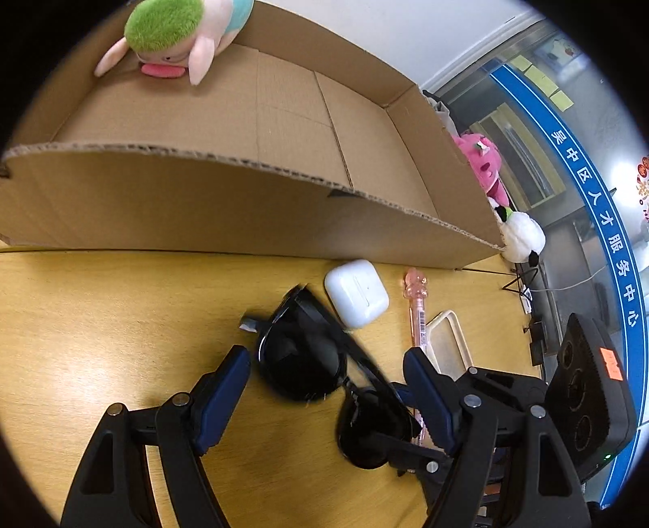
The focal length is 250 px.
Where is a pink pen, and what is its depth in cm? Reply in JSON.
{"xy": [417, 309], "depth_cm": 20.7}
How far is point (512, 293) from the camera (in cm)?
48.5
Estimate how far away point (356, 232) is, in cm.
13.1
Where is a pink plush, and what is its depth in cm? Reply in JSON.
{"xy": [483, 162], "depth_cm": 43.6}
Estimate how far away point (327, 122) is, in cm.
23.5
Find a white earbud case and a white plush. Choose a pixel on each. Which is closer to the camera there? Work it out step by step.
White earbud case: at (357, 293), depth ≈ 15.4 cm
White plush: at (523, 240), depth ≈ 43.7 cm
Compare the depths: 15.4 < 43.7
Closer: white earbud case
